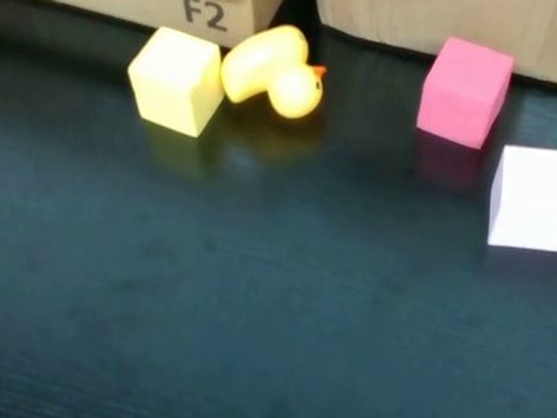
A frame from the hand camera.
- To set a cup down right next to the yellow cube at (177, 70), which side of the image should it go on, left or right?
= left
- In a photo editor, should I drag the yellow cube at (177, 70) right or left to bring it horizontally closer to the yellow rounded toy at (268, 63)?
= right
